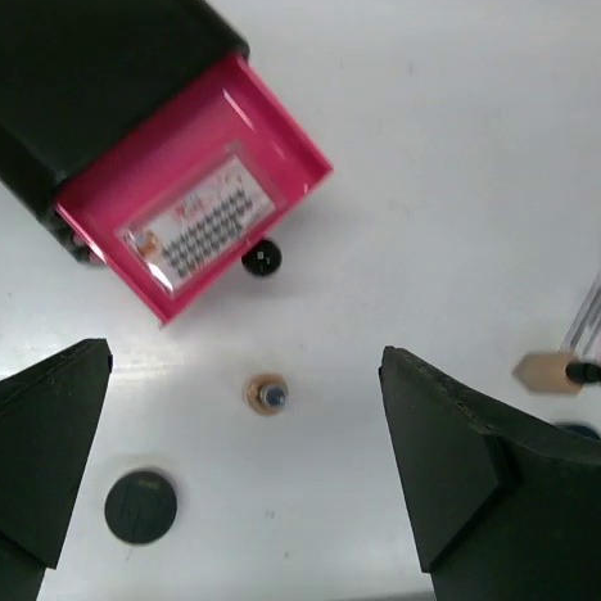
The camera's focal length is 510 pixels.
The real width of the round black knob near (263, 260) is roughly three centimetres.
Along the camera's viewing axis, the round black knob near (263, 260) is thirty-seven centimetres out.
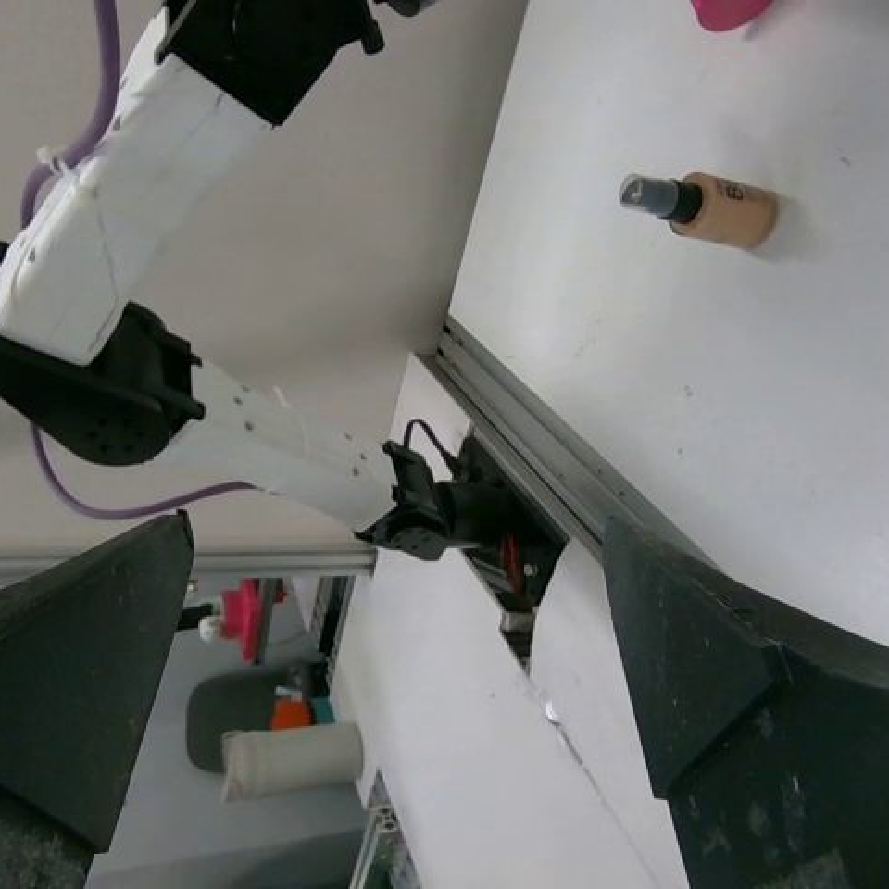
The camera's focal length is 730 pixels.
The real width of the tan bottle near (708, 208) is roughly three centimetres.
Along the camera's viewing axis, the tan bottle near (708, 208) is forty-one centimetres out.
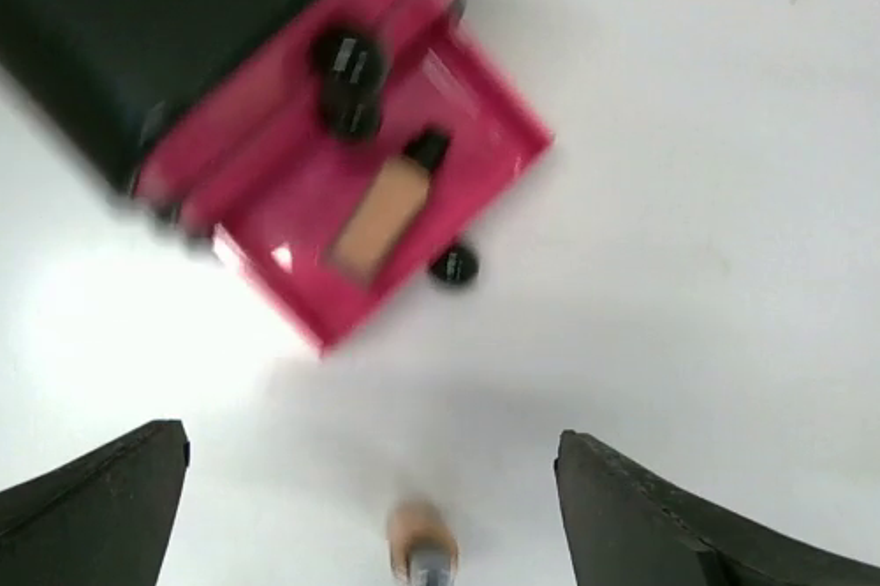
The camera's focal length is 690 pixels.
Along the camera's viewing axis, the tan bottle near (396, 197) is thirty-six centimetres out.
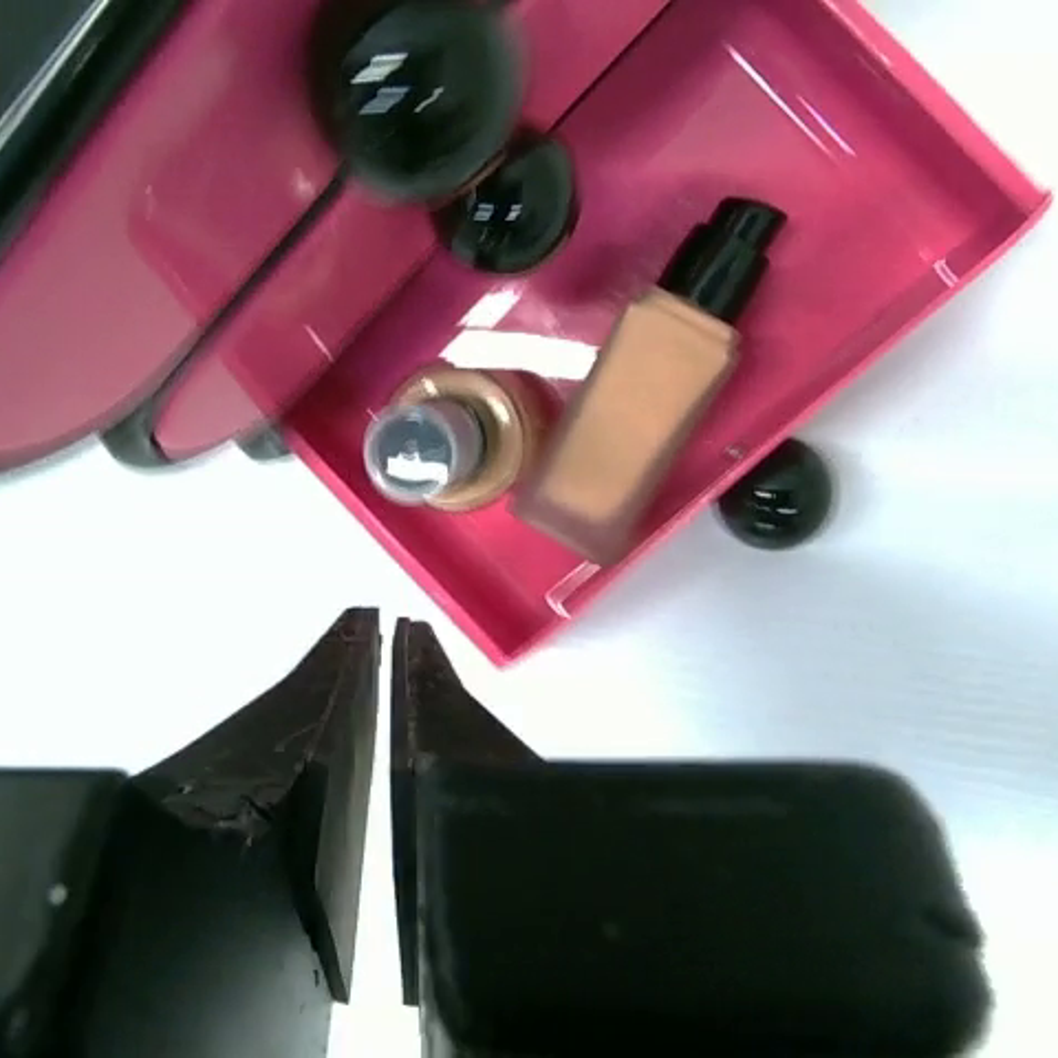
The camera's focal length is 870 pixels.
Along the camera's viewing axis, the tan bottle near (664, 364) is twenty-one centimetres out.
